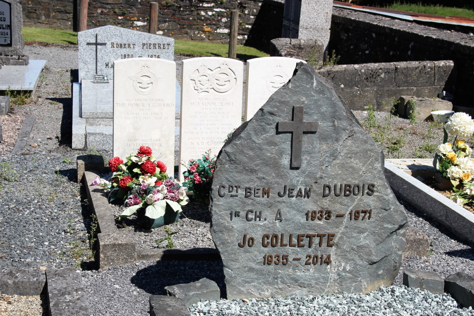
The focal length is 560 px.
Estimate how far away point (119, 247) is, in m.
4.320
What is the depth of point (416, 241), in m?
4.781
